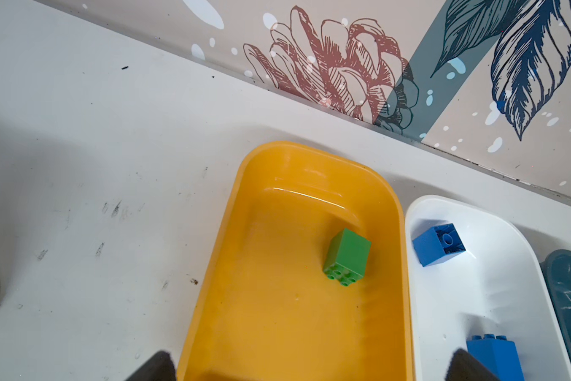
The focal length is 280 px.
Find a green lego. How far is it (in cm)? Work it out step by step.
Location: (346, 261)
Opposite edges: (340, 282), (355, 233)
Apparent size = √((355 − 340)² + (282 − 233)²) = 51 px
Actual size ≈ 4.9 cm
Depth = focal length × actual size / apparent size = 280 × 4.9 / 51 = 26.9 cm
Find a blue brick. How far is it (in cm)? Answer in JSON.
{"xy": [492, 349], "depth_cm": 27.8}
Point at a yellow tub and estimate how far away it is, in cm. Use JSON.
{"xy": [295, 370], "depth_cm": 24.7}
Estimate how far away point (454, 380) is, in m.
0.091
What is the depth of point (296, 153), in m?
0.284
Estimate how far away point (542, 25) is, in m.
0.332
